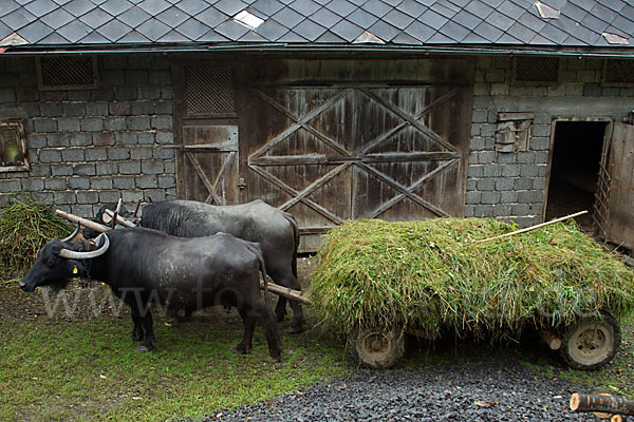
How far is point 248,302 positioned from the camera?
554 centimetres

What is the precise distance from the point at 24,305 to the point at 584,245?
6.72 meters

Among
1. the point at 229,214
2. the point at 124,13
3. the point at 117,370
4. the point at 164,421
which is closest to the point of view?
the point at 164,421

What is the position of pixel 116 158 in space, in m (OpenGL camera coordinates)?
(-2.96, 0.77, -8.12)

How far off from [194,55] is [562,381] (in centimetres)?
626

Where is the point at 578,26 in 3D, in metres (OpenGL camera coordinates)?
(3.98, 2.80, -8.34)

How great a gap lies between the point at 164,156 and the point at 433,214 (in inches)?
172

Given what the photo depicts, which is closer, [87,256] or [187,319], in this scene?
[87,256]

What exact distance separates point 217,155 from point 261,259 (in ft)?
10.3

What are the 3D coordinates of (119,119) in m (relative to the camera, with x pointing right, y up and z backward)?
(-2.88, 1.33, -8.01)

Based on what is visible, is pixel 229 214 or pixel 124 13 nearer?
pixel 229 214

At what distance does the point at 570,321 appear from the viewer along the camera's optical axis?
5.14 m

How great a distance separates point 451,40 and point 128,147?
497cm

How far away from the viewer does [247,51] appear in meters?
7.50

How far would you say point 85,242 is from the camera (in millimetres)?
5688

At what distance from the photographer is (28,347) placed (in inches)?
233

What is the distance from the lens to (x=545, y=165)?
9031 millimetres

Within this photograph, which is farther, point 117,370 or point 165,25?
point 165,25

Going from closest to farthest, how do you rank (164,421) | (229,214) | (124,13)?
(164,421) < (229,214) < (124,13)

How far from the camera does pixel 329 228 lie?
8.79 meters

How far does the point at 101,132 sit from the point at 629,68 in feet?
27.3

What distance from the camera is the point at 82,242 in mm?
5684

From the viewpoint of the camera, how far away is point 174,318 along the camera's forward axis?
6.68 meters
